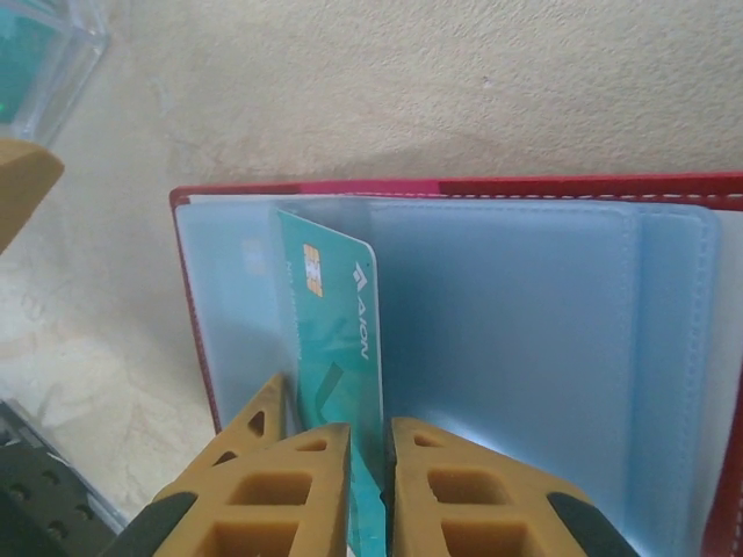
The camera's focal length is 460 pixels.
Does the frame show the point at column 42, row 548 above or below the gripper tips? below
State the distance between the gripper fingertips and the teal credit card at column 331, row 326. 2.6 centimeters
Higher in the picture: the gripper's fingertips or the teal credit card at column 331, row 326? the teal credit card at column 331, row 326
